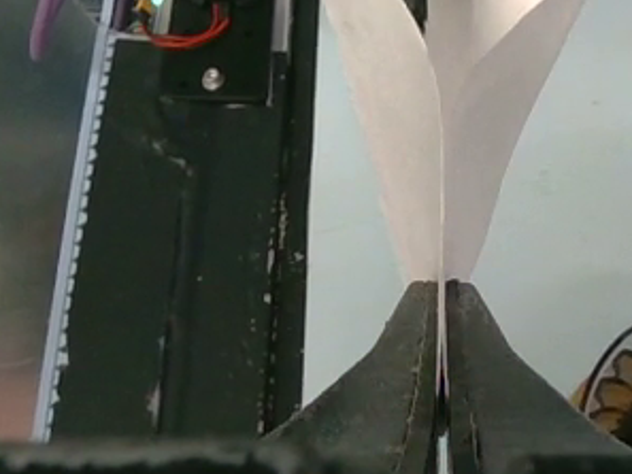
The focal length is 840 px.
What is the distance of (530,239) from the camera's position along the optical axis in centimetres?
53.0

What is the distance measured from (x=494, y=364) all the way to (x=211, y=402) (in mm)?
423

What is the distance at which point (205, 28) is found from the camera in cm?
58.4

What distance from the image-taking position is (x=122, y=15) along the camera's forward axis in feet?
1.965

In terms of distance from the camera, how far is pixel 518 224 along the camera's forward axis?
53.4 cm

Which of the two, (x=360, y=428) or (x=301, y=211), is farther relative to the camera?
(x=301, y=211)

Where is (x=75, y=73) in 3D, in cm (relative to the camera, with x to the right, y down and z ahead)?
(-16.0, -11.1, 58.9)

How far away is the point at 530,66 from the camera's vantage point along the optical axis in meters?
0.139

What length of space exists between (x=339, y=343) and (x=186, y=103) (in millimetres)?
193

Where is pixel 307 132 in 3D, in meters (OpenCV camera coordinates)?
(-0.005, -0.070, 0.567)

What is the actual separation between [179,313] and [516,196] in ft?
0.739

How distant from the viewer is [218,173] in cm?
55.4

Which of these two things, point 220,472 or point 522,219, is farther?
point 522,219

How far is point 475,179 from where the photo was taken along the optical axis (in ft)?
0.463

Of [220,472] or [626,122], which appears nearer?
[220,472]

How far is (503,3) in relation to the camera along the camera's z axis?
137 mm

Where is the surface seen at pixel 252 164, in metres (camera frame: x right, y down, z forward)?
(-0.040, -0.048, 0.556)

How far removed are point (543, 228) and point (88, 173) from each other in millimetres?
296

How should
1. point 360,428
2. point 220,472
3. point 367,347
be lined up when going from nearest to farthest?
1. point 220,472
2. point 360,428
3. point 367,347

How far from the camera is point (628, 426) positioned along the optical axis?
0.344 metres

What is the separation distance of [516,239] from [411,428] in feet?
1.516

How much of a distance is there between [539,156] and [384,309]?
0.149 metres

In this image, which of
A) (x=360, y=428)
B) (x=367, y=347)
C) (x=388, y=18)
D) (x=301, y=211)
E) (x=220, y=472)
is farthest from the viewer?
(x=301, y=211)
